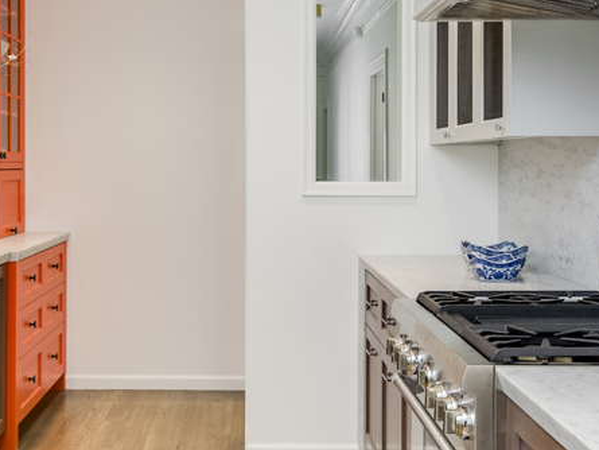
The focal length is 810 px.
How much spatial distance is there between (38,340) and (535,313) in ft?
8.63

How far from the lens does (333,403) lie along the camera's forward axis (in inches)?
143

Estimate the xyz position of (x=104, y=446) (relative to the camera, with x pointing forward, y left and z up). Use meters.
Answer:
(3.72, 0.90, -1.01)

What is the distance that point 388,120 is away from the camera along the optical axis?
3589 millimetres

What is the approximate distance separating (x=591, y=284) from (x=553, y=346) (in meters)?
1.05

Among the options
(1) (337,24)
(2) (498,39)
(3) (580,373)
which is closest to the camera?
(3) (580,373)

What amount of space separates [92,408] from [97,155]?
1.41 metres

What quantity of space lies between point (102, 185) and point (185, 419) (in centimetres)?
140

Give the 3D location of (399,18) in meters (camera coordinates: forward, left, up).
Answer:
(3.57, -0.44, 0.92)

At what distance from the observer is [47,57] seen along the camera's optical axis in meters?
4.51

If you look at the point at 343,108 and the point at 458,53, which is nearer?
the point at 458,53

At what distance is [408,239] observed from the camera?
3599 mm

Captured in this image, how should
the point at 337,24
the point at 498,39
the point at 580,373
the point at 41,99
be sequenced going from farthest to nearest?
the point at 41,99 > the point at 337,24 > the point at 498,39 > the point at 580,373

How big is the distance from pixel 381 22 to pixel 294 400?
1.72 metres

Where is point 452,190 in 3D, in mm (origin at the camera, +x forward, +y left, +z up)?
(3600, -665, 155)

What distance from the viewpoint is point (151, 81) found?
15.0ft

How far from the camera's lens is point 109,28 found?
4.53m

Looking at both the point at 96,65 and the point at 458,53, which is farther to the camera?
the point at 96,65

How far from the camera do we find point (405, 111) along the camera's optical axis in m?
3.58

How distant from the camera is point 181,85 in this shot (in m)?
4.59

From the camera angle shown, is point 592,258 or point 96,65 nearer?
point 592,258

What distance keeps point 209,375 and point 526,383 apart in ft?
11.0

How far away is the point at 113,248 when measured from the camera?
4.62m
